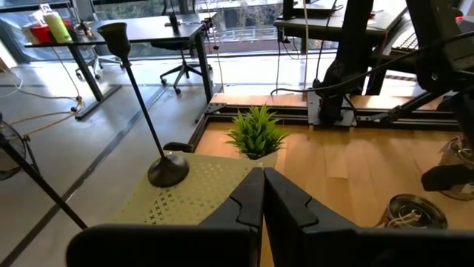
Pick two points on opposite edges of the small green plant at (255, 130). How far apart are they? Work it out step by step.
Actual span ~ 11.4 cm
Endpoints: (236, 116), (279, 148)
Apparent span = sqrt((279 - 236)**2 + (148 - 116)**2) = 54 px
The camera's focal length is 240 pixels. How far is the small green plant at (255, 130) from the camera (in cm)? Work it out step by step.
Distance from the camera = focal length * actual span / apparent span = 240 * 11.4 / 54 = 50.7 cm
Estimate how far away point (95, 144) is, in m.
2.253
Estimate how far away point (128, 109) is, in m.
2.730
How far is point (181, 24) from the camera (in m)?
2.159
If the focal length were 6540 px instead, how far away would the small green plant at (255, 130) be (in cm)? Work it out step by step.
Distance from the camera = focal length * actual span / apparent span = 6540 * 11.4 / 54 = 1380.7 cm
